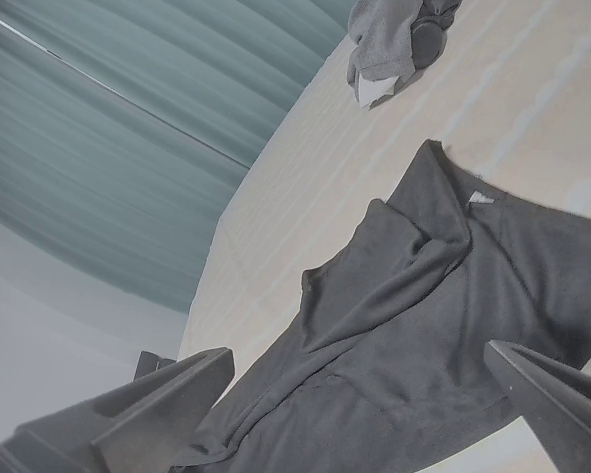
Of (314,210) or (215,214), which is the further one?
(215,214)

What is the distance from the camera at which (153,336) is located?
226.4 centimetres

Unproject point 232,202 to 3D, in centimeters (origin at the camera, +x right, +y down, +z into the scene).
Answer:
(-35.3, -18.6, 154.1)

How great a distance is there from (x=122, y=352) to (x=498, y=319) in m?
2.611

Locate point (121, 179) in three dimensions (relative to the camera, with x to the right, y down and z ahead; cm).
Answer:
(-118.4, -35.4, 173.7)

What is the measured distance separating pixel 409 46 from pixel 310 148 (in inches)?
13.69

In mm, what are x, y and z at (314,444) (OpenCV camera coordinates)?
(9, 177, 206)

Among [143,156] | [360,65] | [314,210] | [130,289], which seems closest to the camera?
[360,65]

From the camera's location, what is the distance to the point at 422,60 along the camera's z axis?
29.8cm

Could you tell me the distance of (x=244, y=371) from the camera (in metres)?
0.419

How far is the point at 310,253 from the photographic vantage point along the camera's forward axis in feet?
1.254

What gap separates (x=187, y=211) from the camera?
190.4cm

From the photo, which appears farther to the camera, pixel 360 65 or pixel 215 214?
pixel 215 214

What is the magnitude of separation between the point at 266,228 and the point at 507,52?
1.784 feet

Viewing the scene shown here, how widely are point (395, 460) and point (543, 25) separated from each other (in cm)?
37.9

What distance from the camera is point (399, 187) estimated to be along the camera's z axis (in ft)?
0.785

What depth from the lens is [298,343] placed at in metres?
0.287

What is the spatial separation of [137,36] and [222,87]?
57.8cm

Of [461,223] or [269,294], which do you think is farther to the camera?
[269,294]

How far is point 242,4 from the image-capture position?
1161 millimetres

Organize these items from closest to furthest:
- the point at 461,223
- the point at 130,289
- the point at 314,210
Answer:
the point at 461,223
the point at 314,210
the point at 130,289

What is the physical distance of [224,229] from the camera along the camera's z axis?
127.9 centimetres

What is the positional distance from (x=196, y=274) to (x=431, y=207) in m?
2.289
